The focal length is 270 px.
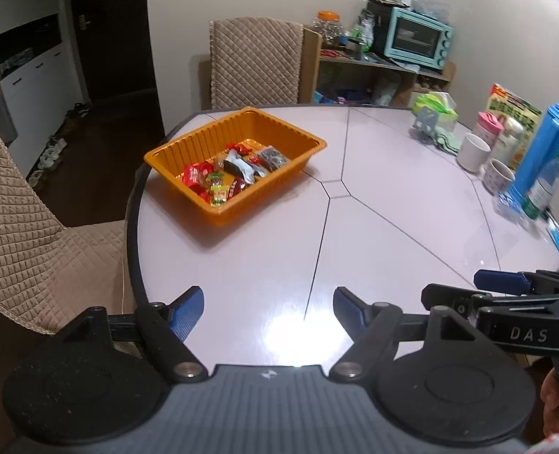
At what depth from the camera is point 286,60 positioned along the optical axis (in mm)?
1140

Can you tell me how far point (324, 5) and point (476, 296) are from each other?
5.191 feet

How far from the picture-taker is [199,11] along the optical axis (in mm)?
1021

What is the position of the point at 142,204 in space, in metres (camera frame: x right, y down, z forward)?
(-0.249, -0.041, 0.451)

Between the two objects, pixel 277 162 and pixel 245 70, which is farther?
pixel 245 70

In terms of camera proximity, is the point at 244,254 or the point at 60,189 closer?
the point at 244,254

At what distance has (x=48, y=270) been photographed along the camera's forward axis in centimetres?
66.3

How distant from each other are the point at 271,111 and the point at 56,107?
8.234 ft

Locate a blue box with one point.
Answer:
(547, 143)

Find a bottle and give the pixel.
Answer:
(543, 187)

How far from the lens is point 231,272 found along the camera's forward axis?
0.381m

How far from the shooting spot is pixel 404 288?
15.00 inches

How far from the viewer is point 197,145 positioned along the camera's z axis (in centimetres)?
50.6

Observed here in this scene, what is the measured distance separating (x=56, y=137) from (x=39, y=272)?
76.43 inches

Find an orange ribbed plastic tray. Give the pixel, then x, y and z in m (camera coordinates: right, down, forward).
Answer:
[188,147], at (-0.176, -0.155, 0.493)

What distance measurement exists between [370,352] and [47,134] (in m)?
2.784

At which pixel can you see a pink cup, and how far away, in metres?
(490, 125), 0.577 metres

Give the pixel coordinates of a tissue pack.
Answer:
[437,106]

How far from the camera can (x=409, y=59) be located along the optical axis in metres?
1.168

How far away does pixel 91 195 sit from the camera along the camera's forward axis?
1461mm

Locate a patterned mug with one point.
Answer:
[499, 176]

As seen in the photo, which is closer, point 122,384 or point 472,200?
point 122,384

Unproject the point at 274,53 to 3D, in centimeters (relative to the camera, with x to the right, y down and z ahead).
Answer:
(-1.5, -82.1, 110.6)
